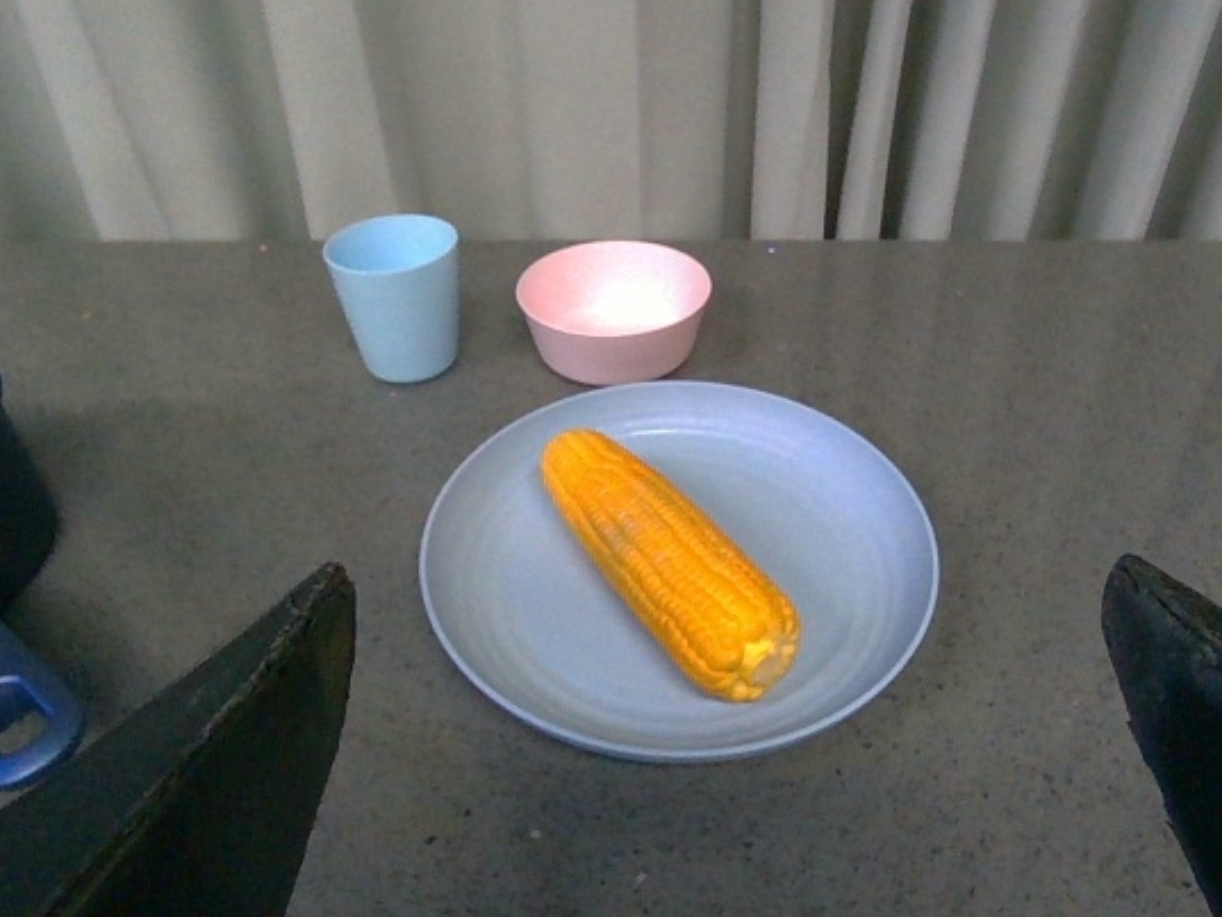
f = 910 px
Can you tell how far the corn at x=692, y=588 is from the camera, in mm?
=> 353 mm
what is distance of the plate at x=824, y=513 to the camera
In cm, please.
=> 44.5 cm
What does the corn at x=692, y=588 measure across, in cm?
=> 4.9 cm
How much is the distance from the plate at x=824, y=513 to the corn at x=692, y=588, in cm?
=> 11.6 cm
